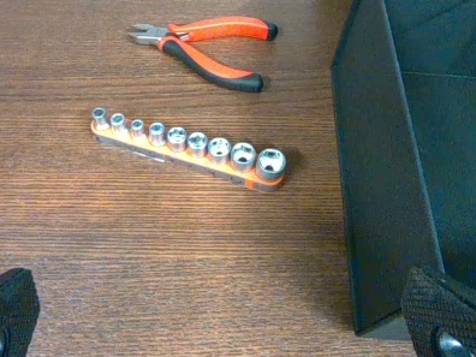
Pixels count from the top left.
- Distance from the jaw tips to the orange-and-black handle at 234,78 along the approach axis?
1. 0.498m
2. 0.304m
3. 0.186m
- 3. 0.186m
